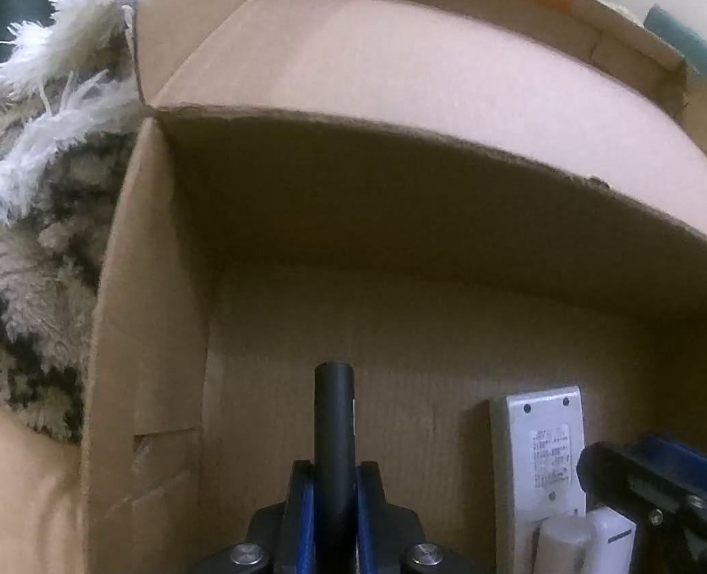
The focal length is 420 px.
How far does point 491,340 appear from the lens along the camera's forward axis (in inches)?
7.81

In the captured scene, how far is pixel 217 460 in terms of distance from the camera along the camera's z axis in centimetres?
16.4

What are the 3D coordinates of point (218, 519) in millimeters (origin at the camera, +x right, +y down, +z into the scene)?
(-60, 100, 156)

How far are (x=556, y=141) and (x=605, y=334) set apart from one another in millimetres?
144

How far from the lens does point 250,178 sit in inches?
4.73

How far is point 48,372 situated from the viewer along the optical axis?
138 millimetres

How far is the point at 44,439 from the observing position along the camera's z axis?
165mm

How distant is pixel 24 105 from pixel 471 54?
0.774ft

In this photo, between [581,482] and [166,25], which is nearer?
[166,25]

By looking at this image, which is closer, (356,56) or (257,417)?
(356,56)

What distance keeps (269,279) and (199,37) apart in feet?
0.36

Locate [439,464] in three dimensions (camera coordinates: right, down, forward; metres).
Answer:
(0.041, 0.080, 0.178)

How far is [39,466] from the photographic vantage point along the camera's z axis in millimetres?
157

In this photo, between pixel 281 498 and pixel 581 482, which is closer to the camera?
pixel 581 482

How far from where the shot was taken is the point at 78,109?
14.0 centimetres

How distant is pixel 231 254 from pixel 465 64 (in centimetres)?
12.7

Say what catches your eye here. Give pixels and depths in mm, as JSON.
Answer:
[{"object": "open cardboard box", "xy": [475, 227], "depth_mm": 143}, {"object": "black cylindrical stick", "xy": [334, 445], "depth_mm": 102}, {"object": "shaggy black-and-white blanket", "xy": [20, 281], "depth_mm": 135}]

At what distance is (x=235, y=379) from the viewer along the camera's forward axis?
175mm
